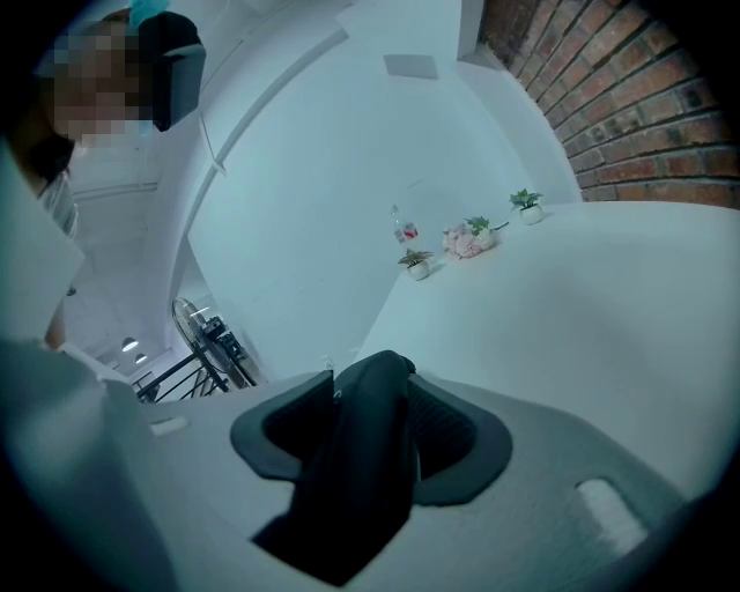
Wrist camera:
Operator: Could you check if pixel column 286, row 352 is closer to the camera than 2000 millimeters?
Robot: yes
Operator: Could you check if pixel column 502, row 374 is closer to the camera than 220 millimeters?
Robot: yes
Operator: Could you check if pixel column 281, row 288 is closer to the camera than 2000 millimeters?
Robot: yes
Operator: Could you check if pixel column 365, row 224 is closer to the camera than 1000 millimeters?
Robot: yes
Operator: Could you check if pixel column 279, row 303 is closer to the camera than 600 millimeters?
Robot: no
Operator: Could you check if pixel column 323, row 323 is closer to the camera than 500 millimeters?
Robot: no
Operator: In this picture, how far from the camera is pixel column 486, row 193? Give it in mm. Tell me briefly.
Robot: Approximately 591 millimeters.
